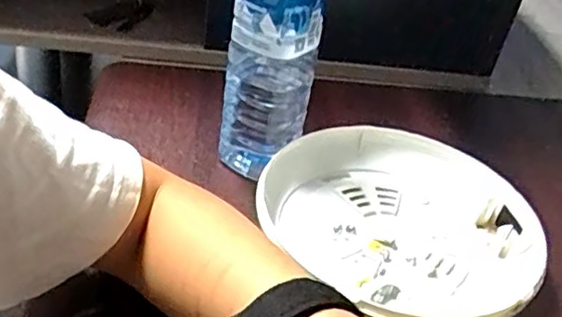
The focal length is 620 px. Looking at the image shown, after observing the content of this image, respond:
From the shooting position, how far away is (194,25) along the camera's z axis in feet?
2.292

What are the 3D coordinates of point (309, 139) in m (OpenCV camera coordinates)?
(0.022, -0.015, 0.517)

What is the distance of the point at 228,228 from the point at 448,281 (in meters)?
0.192

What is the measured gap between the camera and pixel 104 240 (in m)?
0.336

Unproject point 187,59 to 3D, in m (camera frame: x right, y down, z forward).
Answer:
(-0.099, -0.102, 0.643)

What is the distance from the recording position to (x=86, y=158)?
323 mm

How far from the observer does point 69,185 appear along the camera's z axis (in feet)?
1.018

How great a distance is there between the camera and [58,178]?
30.5cm

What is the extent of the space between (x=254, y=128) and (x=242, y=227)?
0.581ft

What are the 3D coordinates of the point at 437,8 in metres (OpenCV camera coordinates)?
(0.173, -0.167, 0.737)

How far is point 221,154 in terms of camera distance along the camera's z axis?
1.799 ft

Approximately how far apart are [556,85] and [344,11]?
0.846ft

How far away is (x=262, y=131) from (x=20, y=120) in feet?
0.817

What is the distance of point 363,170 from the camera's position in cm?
54.2

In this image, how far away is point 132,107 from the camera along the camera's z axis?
0.601 metres

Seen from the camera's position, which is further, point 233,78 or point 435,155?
point 435,155

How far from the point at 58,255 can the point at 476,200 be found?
334 millimetres

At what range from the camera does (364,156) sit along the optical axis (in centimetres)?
54.7

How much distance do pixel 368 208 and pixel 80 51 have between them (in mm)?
346
